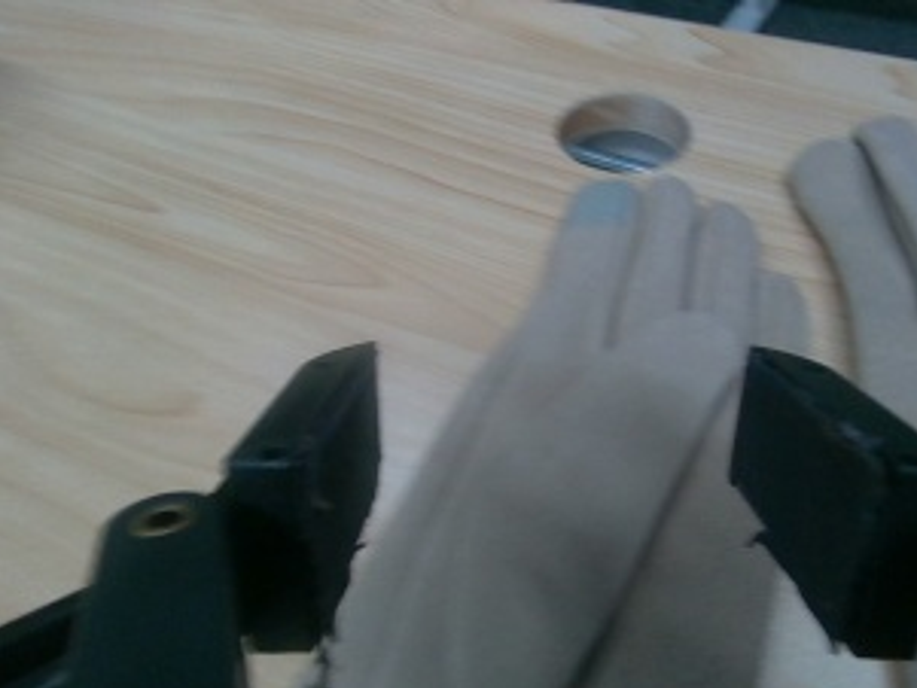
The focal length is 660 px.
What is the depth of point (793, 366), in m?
0.09
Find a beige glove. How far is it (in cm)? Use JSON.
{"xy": [559, 595], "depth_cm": 13.4}
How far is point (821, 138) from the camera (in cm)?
23.8
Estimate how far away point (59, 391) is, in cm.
19.6
